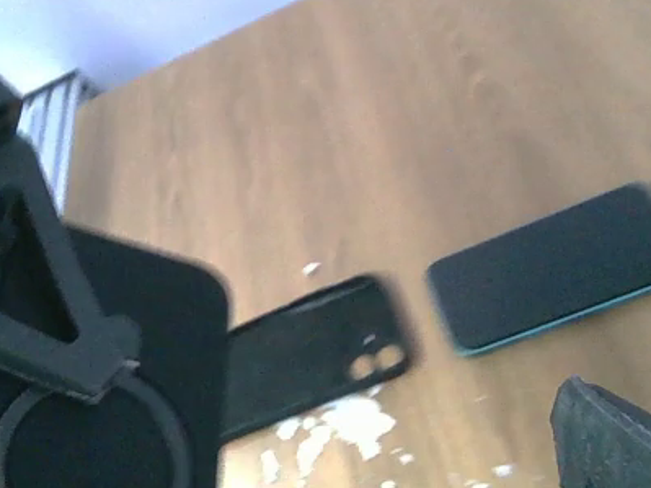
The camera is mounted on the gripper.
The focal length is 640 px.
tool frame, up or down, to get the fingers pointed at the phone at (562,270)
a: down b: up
a: down
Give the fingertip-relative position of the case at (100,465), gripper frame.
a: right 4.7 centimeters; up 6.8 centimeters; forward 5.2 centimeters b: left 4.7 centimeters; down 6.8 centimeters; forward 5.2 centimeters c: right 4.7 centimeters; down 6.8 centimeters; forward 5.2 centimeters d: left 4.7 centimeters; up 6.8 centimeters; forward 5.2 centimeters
b: left 4.7 centimeters; down 6.8 centimeters; forward 5.2 centimeters
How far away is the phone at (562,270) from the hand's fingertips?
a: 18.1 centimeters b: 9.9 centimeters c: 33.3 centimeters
c: 33.3 centimeters
